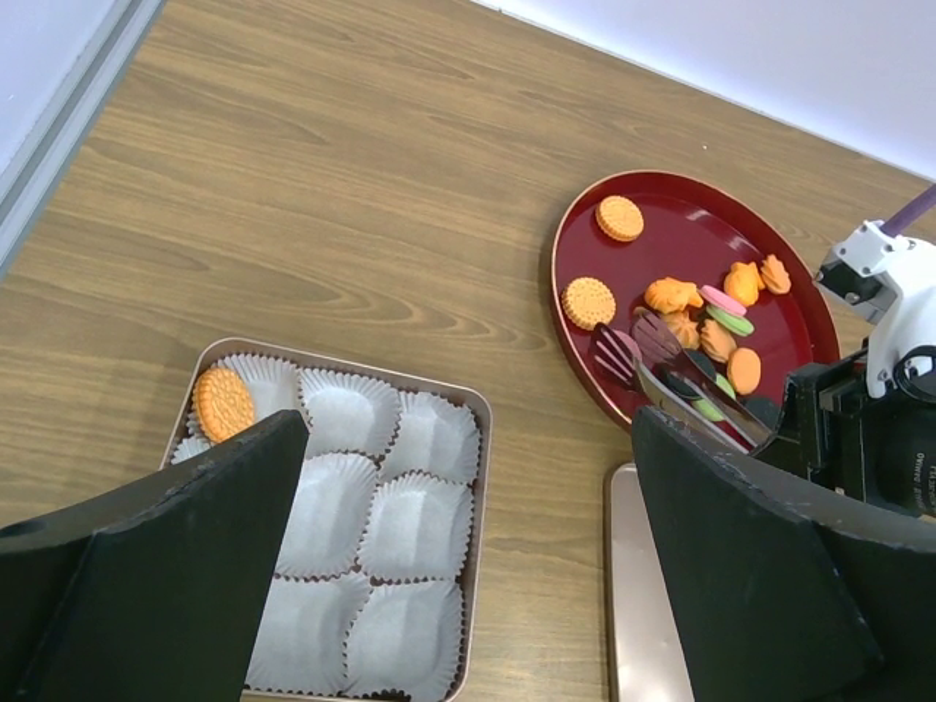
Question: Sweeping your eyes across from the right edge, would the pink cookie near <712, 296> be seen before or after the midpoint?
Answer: before

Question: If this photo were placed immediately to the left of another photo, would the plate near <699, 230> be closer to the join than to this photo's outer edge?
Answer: yes

